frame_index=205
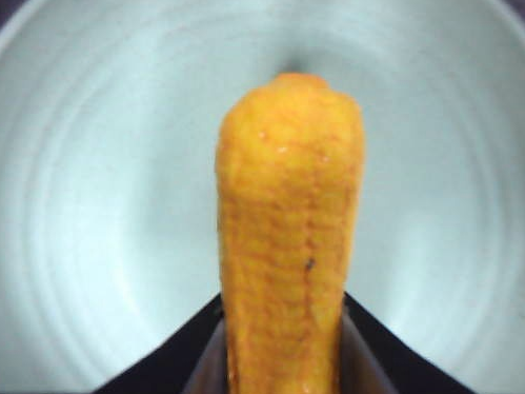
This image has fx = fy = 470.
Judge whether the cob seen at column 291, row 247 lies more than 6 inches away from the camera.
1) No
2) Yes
1
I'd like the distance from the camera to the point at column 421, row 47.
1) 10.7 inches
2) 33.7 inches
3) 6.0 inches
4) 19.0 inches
3
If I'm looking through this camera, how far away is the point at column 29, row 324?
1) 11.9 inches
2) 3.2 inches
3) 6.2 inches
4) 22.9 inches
3
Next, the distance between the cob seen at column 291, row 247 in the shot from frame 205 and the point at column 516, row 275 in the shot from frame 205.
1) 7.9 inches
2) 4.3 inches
2
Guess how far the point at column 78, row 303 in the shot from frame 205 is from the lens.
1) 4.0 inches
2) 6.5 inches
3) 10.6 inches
2
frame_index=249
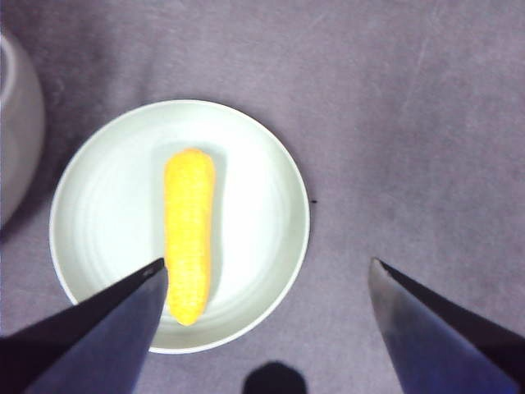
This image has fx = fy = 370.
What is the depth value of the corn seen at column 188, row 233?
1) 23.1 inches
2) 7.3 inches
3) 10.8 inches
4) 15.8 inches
3
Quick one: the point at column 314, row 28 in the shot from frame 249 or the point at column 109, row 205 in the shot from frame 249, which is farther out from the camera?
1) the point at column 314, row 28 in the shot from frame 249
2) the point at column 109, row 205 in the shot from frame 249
1
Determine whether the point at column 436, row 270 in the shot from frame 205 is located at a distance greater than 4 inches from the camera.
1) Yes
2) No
1
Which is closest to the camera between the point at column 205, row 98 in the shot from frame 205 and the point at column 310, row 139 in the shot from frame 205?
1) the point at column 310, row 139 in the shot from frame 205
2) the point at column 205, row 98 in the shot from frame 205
1
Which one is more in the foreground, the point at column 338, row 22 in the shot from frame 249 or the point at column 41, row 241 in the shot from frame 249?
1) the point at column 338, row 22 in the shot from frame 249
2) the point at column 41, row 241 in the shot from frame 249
2
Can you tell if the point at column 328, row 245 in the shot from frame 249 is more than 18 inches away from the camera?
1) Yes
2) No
2
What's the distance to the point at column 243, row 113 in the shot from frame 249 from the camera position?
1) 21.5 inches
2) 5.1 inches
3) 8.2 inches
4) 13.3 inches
4
